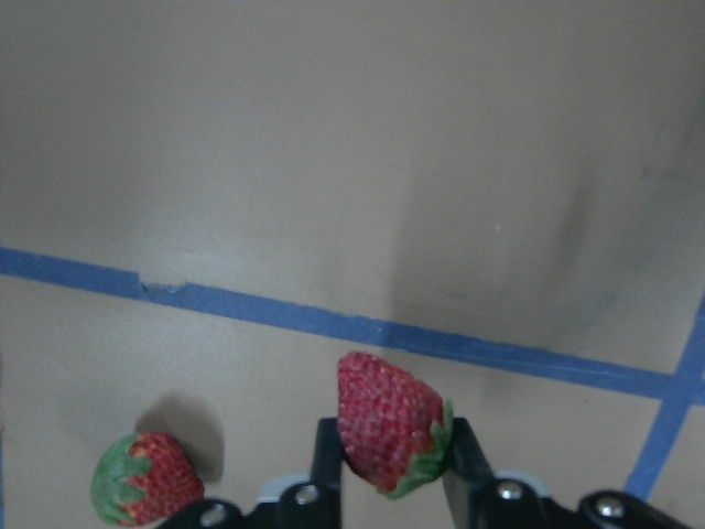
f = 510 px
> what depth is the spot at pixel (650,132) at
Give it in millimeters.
151 millimeters
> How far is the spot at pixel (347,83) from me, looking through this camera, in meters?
0.152 meters
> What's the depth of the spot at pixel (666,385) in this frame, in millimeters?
174 millimeters
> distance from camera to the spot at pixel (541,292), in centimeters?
16.7 centimeters
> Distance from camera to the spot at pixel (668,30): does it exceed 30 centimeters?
nope
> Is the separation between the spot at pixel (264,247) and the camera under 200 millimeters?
yep
